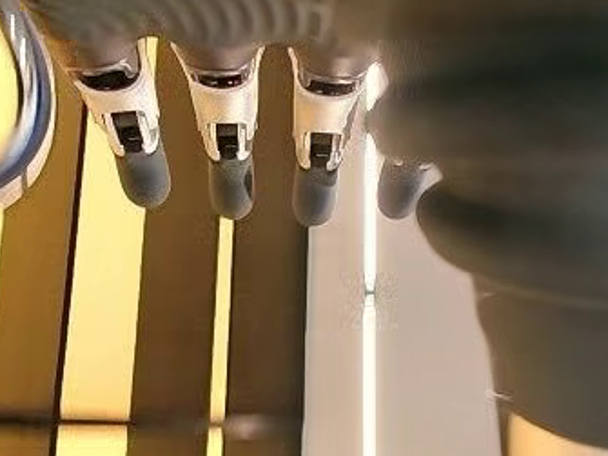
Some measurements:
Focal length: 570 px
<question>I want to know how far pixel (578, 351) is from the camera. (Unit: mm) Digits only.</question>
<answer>70</answer>
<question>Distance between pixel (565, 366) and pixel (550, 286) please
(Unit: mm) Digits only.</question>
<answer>12</answer>
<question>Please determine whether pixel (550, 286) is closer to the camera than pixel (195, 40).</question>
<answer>Yes</answer>
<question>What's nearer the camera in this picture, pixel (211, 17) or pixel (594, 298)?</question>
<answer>pixel (594, 298)</answer>
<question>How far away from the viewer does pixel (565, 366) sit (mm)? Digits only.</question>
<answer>71</answer>
